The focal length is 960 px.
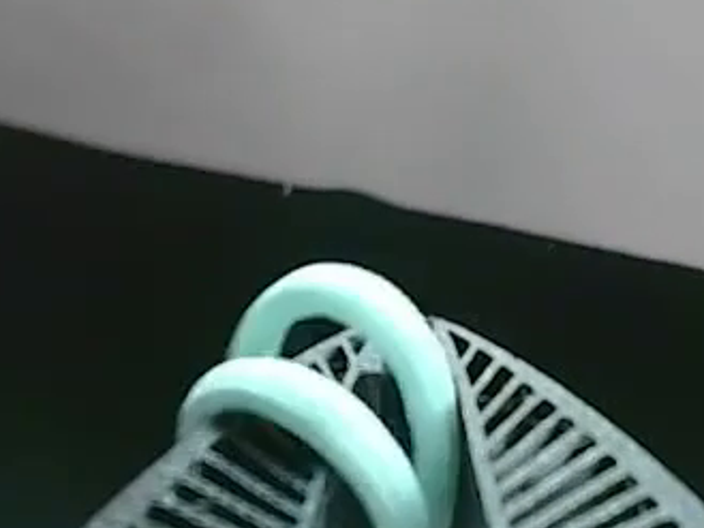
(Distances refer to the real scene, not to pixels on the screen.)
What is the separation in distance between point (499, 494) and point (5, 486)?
18.62 inches

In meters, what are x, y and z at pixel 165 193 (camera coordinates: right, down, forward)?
(-0.123, -0.048, 0.667)

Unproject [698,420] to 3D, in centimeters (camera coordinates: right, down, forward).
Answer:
(17.0, 7.8, 46.5)

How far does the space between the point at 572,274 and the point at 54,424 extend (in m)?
0.292

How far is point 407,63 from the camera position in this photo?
427mm

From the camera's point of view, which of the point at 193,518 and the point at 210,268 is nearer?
the point at 193,518

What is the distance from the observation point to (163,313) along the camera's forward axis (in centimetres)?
59.2

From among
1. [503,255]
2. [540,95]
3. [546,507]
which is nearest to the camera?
[546,507]

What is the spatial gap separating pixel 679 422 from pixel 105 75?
0.342 meters

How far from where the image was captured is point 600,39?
0.376 metres

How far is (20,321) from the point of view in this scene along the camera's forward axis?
23.92 inches

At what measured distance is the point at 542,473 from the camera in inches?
3.98

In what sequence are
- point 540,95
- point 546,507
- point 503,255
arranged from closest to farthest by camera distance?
point 546,507 → point 540,95 → point 503,255

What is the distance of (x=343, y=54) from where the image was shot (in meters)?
0.439

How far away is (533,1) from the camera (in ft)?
1.223

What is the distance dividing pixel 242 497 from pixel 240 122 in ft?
1.366

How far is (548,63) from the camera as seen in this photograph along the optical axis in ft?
1.299

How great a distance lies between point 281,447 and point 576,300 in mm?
443

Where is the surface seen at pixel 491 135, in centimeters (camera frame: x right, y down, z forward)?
(6.5, -6.0, 44.5)

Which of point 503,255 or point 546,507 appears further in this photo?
point 503,255

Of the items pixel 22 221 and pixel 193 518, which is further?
pixel 22 221

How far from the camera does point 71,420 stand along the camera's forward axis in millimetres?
548

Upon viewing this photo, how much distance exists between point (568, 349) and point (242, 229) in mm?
229
